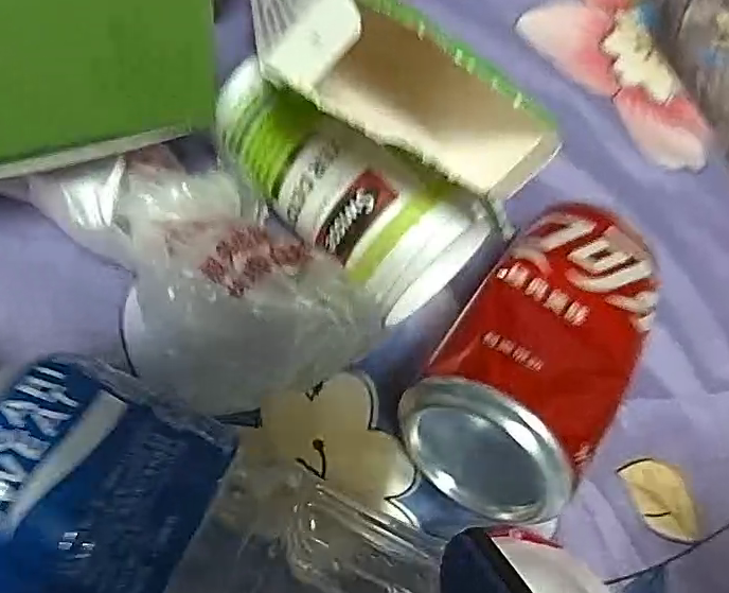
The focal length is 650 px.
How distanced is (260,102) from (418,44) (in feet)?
0.215

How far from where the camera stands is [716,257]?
0.980 feet

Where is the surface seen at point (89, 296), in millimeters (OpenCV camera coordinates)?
(-84, -1, 188)

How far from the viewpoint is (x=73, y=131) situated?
14.9 cm

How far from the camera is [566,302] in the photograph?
0.188 meters

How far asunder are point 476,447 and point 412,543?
1.59 inches

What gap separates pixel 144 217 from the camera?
0.178 meters

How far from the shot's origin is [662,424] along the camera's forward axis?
240 millimetres

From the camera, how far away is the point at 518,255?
19.8 cm

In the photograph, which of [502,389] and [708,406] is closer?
[502,389]

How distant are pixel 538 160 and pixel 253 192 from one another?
8.7cm

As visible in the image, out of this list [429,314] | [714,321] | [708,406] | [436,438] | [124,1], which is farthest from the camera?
[714,321]

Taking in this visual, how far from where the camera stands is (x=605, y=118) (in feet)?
1.068

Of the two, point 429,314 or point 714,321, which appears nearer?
point 429,314

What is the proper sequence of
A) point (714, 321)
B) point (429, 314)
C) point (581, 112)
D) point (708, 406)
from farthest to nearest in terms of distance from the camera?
point (581, 112) → point (714, 321) → point (708, 406) → point (429, 314)

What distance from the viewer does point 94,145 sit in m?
0.157

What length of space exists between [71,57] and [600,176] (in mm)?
242

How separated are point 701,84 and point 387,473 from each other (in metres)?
0.514

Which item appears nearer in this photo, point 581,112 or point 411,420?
point 411,420

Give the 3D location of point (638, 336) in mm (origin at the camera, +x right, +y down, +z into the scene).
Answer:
(86, 10, 189)

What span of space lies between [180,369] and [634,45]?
12.97 inches

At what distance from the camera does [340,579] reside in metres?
0.172

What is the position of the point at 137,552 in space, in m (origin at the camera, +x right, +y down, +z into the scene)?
(-0.038, 0.044, 0.101)
